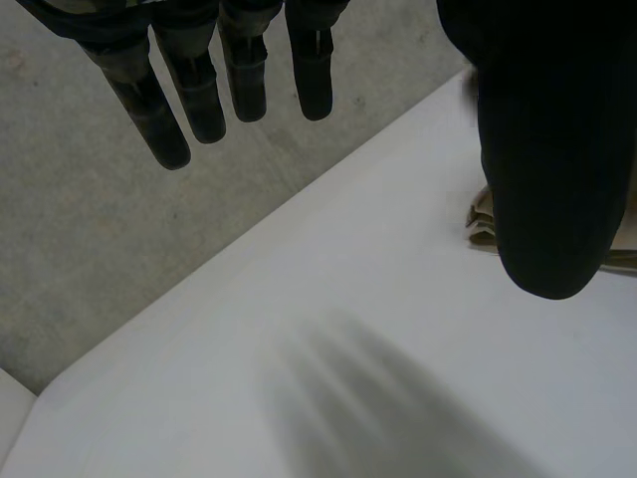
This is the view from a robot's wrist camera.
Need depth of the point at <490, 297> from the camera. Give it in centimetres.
I'd say 31.0 cm.
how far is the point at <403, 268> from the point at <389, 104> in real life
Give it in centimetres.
They're about 52.9 cm apart.
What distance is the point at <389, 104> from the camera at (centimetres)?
Around 81.6 cm.
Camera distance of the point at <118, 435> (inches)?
The point at <118, 435> sits about 17.1 in away.
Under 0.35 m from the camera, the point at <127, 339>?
No
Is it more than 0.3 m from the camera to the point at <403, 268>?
Yes
